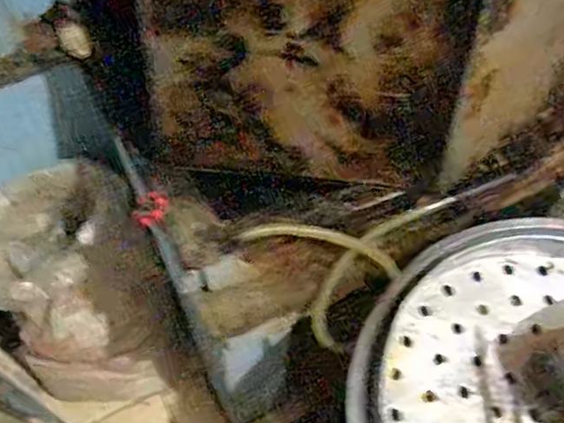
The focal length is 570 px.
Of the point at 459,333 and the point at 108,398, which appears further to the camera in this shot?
the point at 108,398

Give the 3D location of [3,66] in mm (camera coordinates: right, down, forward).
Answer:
(-548, -287, 1109)

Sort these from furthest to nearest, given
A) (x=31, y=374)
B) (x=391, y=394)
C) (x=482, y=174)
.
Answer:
(x=31, y=374)
(x=482, y=174)
(x=391, y=394)

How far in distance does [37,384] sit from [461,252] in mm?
1031

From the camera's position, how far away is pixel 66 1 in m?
1.138

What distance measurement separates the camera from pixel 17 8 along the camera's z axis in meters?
1.094

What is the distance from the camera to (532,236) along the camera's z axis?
97.4 centimetres

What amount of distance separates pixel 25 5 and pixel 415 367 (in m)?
0.976

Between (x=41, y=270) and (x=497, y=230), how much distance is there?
939 millimetres

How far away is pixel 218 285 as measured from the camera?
33.41 inches

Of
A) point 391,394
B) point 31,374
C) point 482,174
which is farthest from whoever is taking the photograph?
point 31,374

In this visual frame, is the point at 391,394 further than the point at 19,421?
No

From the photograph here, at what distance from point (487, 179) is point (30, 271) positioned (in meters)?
0.945

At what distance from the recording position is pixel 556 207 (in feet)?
4.298

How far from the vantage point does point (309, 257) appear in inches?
35.77

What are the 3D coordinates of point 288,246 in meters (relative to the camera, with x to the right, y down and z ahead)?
(0.010, 0.054, 0.903)

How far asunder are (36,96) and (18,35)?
0.124m

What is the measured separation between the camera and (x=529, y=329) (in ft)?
3.030

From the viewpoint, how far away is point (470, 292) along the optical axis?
3.059 ft

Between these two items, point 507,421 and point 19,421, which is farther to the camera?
point 19,421

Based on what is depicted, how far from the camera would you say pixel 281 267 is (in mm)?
913

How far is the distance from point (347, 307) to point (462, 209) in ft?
0.821

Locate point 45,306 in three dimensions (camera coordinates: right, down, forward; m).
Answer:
(-0.516, 0.204, 1.259)
